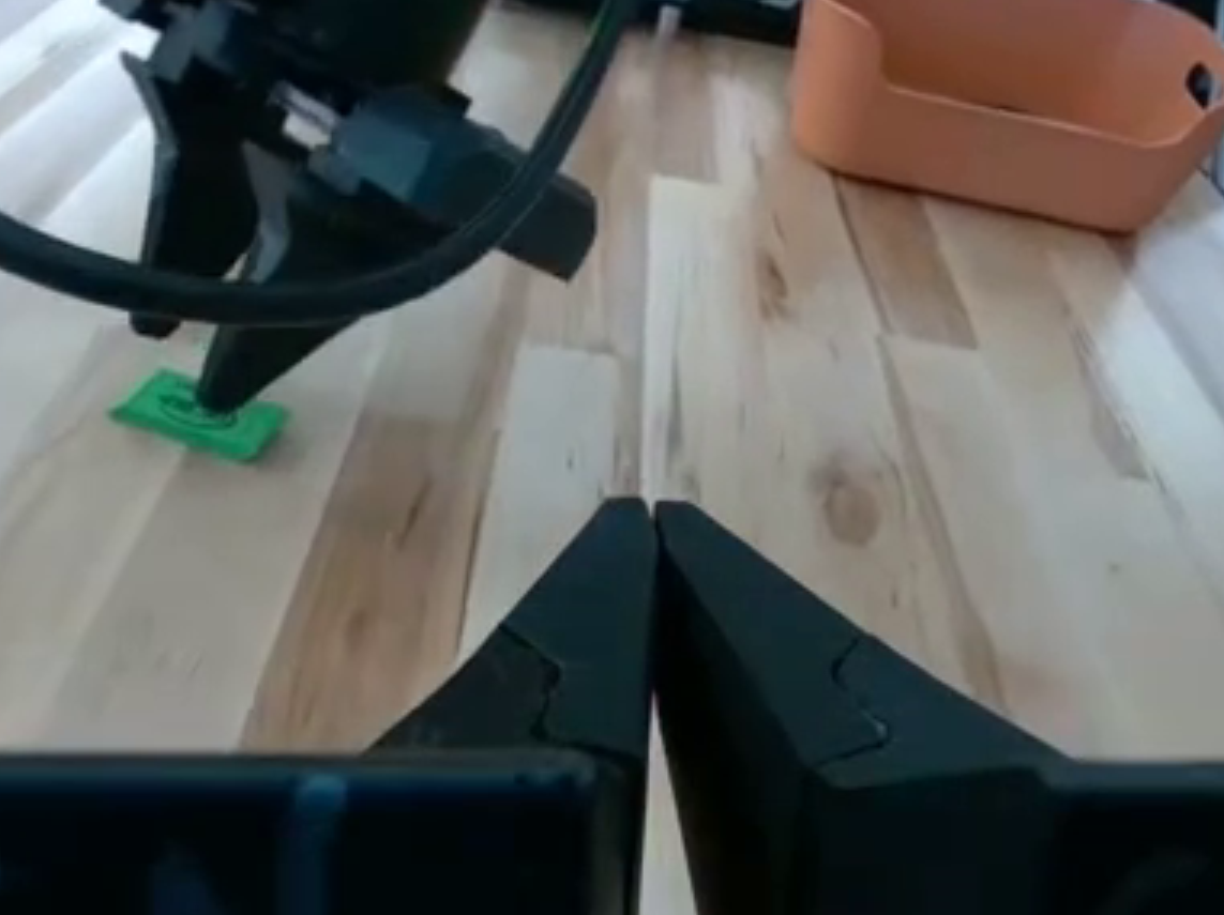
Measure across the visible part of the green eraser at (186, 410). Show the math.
Real size ≈ 4.5 cm
Edges: (133, 393), (274, 439)
Size in pixels = √((274 − 133)² + (439 − 393)²) = 148 px
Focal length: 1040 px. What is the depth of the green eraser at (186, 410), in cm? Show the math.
Depth = focal length × real size / size in pixels = 1040 × 4.5 / 148 = 31.6 cm
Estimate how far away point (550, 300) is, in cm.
38.2
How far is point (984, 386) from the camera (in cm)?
38.0
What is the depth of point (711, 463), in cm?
32.4
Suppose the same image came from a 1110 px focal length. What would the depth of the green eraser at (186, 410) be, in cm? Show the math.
Depth = focal length × real size / size in pixels = 1110 × 4.5 / 148 = 33.8 cm
